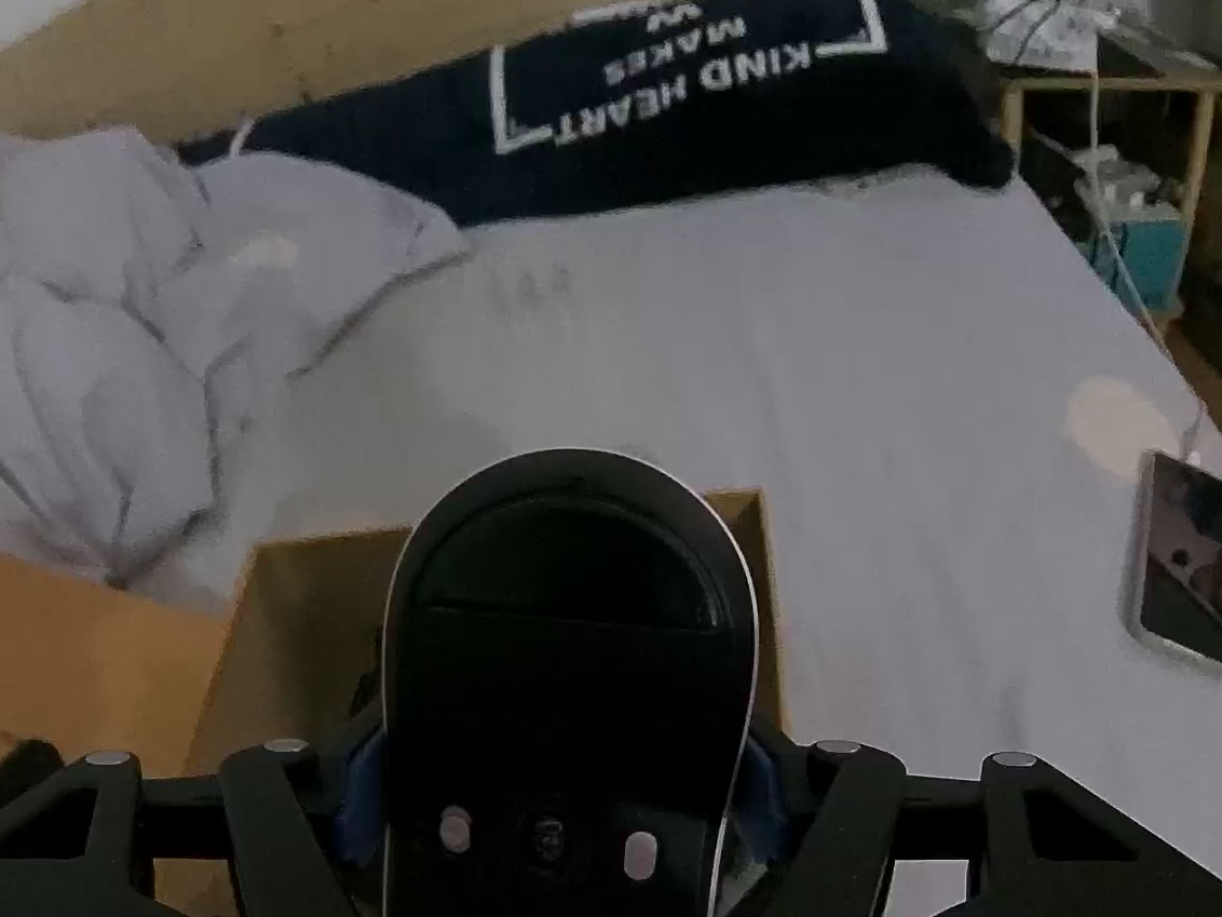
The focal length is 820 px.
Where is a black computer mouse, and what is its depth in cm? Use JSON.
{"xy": [568, 657], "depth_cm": 10.6}
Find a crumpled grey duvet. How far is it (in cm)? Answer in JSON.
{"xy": [27, 311], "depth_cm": 58.7}
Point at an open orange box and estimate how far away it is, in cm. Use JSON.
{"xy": [293, 612], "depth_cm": 47.0}
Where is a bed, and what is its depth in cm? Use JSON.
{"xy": [839, 355], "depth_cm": 57.8}
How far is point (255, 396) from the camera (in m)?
0.714
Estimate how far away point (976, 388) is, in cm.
52.9
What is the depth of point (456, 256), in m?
0.796
